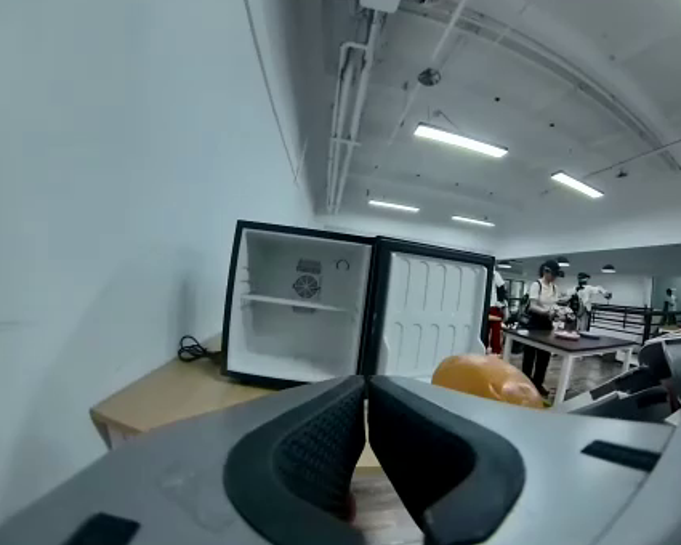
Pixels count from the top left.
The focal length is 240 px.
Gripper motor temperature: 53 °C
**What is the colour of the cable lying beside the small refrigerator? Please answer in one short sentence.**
The cable is black.

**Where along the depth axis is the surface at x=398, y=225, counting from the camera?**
14.1ft

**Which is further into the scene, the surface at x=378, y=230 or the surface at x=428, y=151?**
The surface at x=378, y=230

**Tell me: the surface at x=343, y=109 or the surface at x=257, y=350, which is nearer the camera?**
The surface at x=257, y=350

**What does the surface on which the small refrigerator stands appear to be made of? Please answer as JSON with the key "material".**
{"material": "wood"}

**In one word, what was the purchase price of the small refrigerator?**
Unknown

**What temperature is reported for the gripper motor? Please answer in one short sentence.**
The reported gripper motor temperature is 53 °C.

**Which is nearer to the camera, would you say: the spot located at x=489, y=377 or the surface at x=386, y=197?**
The spot located at x=489, y=377

